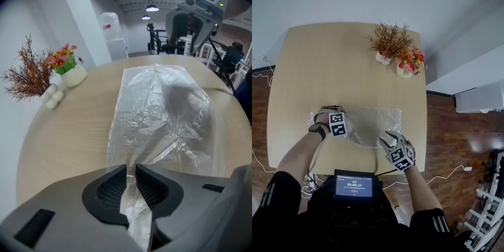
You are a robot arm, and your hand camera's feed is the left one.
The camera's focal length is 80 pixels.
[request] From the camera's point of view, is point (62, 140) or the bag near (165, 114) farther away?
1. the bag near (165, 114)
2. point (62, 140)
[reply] 2
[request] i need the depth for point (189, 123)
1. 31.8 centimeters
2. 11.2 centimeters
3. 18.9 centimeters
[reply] 2
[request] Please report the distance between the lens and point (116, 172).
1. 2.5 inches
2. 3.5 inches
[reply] 2
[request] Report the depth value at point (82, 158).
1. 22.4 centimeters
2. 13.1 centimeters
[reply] 2
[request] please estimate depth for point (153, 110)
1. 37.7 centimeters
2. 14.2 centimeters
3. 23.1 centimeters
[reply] 2
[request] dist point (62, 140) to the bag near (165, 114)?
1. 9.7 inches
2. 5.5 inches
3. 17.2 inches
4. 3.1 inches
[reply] 1
